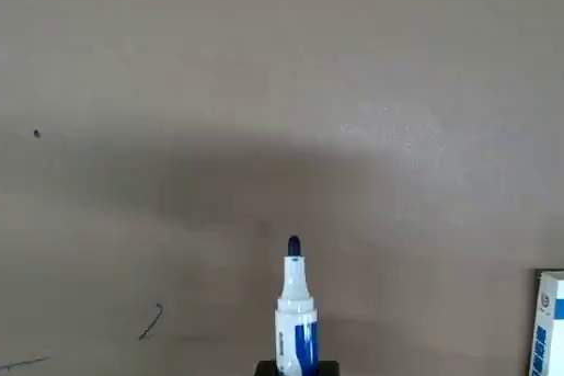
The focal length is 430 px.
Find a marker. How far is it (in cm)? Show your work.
Position in the image: (295, 316)
Opposite edges: (277, 363), (317, 363)
Size in the image = 317 - 277 = 40 px
Actual size ≈ 1.3 cm
Distance = focal length · actual size / size in the image = 430 · 1.3 / 40 = 14.0 cm
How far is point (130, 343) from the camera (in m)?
0.197
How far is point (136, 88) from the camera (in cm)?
18.0
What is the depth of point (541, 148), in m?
0.181
